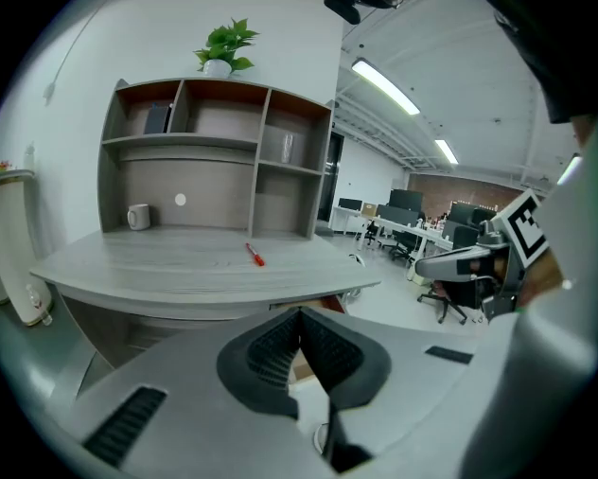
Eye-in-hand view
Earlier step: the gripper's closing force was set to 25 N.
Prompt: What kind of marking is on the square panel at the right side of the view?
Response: It has a black-and-white square fiducial-style pattern.

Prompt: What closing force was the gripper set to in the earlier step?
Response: The gripper's closing force was set to 25 N.

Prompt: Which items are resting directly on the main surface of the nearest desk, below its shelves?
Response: A mug and a red pen or marker

Prompt: Find the depth of the point at [324, 303].
Response: 39.6 cm

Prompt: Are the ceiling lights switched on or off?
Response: Switched on

